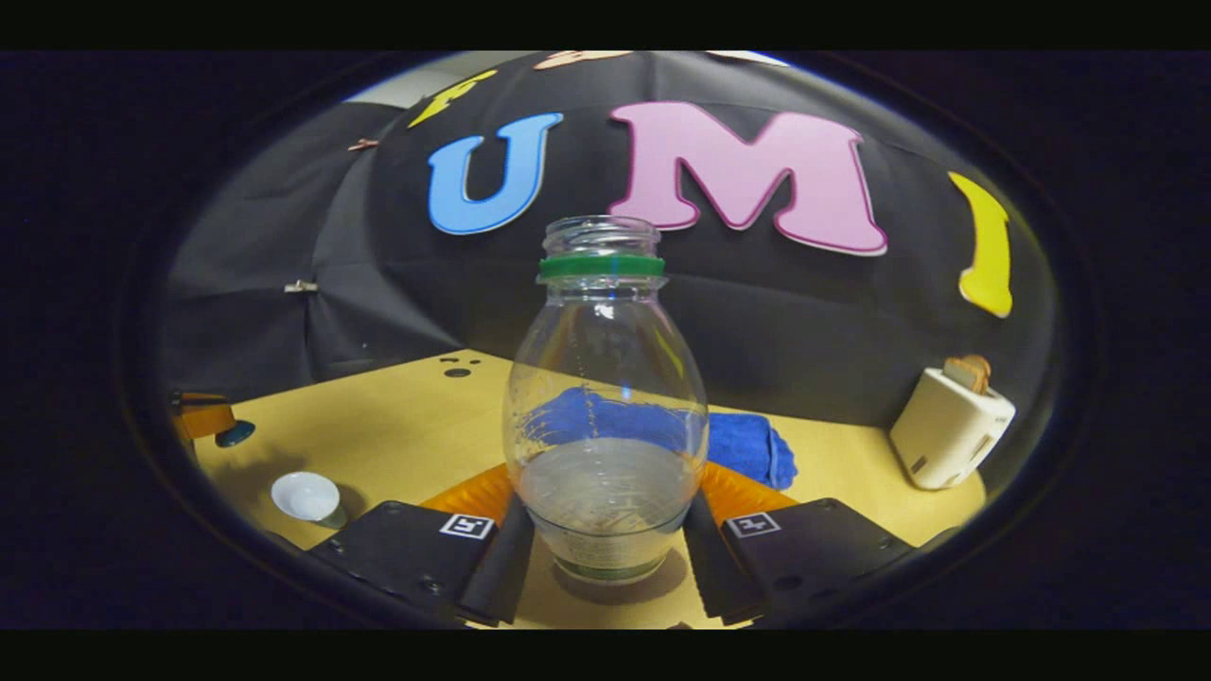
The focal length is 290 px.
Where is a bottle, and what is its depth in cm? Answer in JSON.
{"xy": [603, 395], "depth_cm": 7.6}
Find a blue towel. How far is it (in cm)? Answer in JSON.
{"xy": [745, 447], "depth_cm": 32.4}
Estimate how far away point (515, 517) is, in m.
0.084
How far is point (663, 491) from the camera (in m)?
0.082
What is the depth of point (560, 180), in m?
0.356
